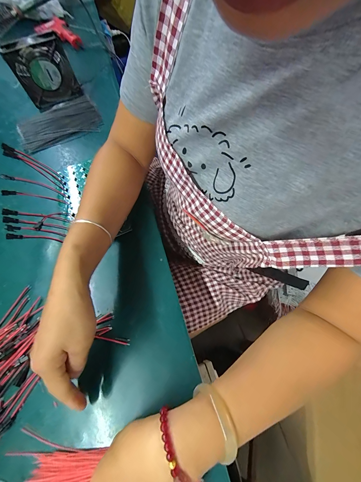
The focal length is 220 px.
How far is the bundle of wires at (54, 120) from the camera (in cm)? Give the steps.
Endpoints: (21, 140), (98, 110)
Real size ≈ 19.7 cm
Size in pixels = √((98 − 21)² + (140 − 110)²) = 83 px
Distance from the camera = focal length × real size / size in pixels = 220 × 19.7 / 83 = 52.2 cm
